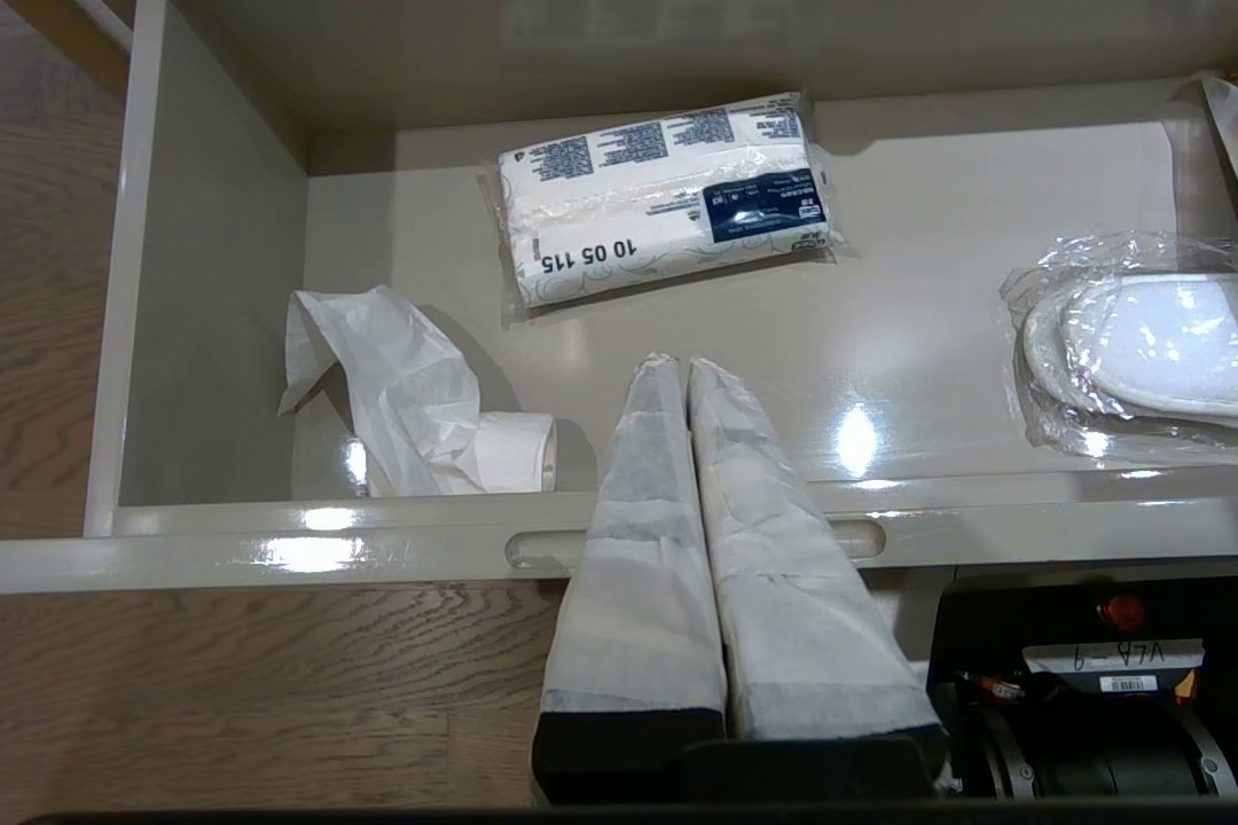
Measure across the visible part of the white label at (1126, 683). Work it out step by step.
Actual span ≈ 4.3 cm
Edge pixels: (1099, 685), (1157, 682)
Span in the image = √((1157 - 1099)² + (685 - 682)²) = 58 px
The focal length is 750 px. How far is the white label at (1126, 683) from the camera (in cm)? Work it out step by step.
Depth = focal length × actual span / span in the image = 750 × 4.3 / 58 = 55.6 cm
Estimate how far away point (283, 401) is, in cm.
44.7
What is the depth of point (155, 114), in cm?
35.4
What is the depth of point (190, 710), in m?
0.824
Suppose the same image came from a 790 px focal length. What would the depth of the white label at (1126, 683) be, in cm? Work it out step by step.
Depth = focal length × actual span / span in the image = 790 × 4.3 / 58 = 58.6 cm
